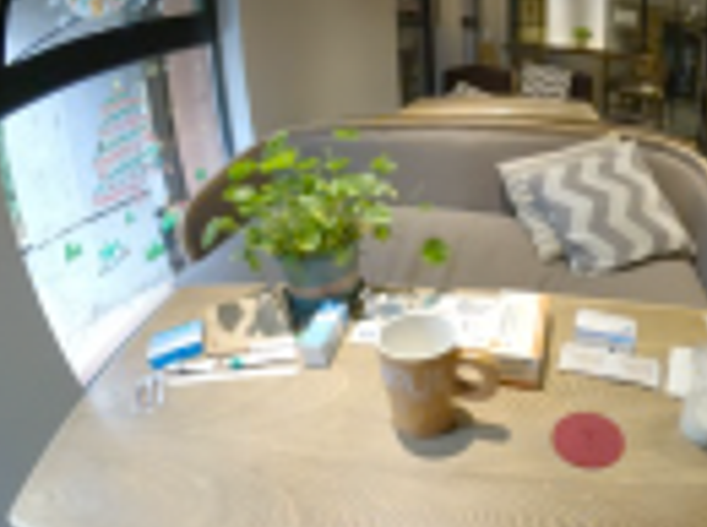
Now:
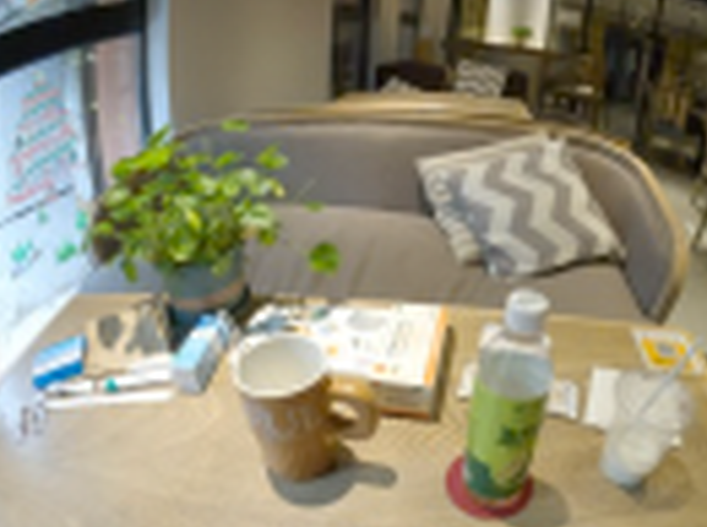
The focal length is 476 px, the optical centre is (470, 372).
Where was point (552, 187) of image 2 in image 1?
[626, 187]
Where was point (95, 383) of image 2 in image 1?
[218, 361]
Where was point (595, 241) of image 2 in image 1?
[668, 238]
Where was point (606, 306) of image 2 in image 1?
[680, 297]
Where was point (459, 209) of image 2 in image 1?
[541, 209]
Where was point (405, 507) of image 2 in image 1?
[517, 459]
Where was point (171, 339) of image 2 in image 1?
[291, 322]
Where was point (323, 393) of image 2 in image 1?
[453, 360]
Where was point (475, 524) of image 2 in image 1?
[577, 472]
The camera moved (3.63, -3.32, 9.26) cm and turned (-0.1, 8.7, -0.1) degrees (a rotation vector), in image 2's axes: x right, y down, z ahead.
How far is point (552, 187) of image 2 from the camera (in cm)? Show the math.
Match in image 1: (626, 187)
Lens distortion: too large to triangulate
Depth by eye: about 126.9 cm
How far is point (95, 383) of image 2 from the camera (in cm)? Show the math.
Match in image 1: (218, 361)
Lens distortion: too large to triangulate
Depth by eye: about 51.3 cm
